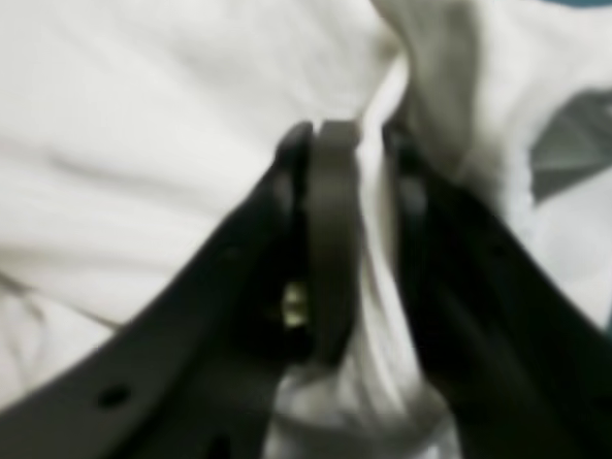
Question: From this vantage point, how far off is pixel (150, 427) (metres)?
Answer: Pixel (150, 427) sits about 0.056 meters away.

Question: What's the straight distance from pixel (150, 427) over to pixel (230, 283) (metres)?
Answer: Best guess: 0.025 meters.

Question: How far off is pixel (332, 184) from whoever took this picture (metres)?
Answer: Pixel (332, 184) sits about 0.095 meters away.

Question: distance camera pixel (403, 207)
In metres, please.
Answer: Approximately 0.095 meters.

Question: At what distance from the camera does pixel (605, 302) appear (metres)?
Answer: Its depth is about 0.110 meters.

